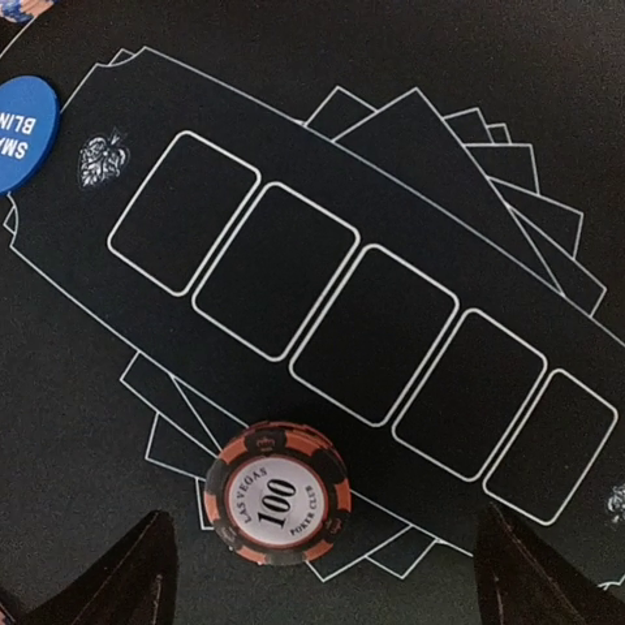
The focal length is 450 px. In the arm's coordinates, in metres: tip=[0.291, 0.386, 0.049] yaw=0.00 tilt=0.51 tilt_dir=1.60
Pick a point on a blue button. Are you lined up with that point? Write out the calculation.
Blue button: at (13, 129)
Spot straight below the gripper: (328, 508)
Offset right in the image ≈ -0.115 m
Offset up in the image ≈ 0.123 m
Image right, in the arm's axes = (cos(yaw), sin(yaw)) = (cos(0.00), sin(0.00)) = (1.000, 0.000)
Image up, in the arm's axes = (-sin(yaw), cos(yaw)) = (0.000, 1.000)
Move = offset right × image right + offset up × image up = -0.115 × (1.000, 0.000) + 0.123 × (0.000, 1.000) = (-0.115, 0.123) m
New position = tip + move = (0.291, 0.386) + (-0.115, 0.123) = (0.176, 0.509) m
Distance to move = √((-0.115)² + 0.123²) = 0.168 m
Lined up (within 0.02 m)? 0.168 ≥ 0.02, so no
